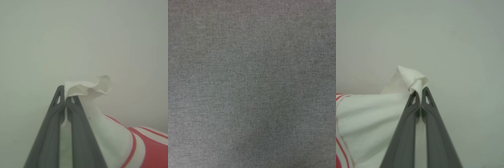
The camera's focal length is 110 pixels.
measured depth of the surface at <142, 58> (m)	0.270
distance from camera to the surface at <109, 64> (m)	0.257
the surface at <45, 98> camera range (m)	0.244
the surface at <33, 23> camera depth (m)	0.210
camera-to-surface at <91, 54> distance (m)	0.245
